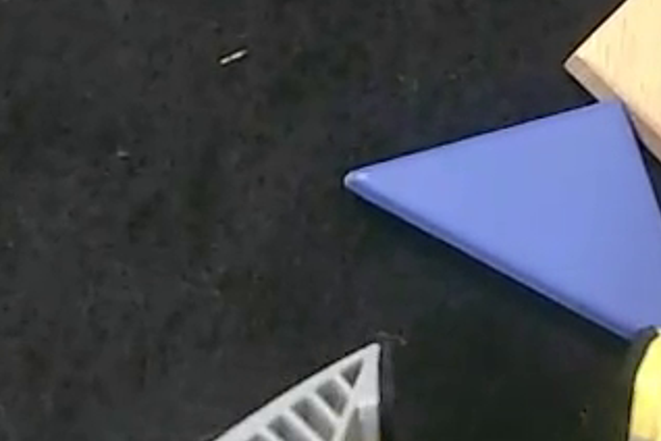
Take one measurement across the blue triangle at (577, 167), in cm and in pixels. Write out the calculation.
Actual size ≈ 3.4 cm
Endpoints: (518, 278), (612, 102)
Size in pixels = √((612 - 518)² + (278 - 102)²) = 200 px
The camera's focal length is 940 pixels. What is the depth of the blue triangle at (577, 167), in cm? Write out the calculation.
Distance = focal length × actual size / size in pixels = 940 × 3.4 / 200 = 16.0 cm
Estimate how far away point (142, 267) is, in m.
0.149
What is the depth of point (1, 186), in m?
0.149
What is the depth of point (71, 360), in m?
0.145
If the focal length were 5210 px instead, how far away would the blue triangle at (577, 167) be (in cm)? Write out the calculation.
Distance = focal length × actual size / size in pixels = 5210 × 3.4 / 200 = 88.6 cm
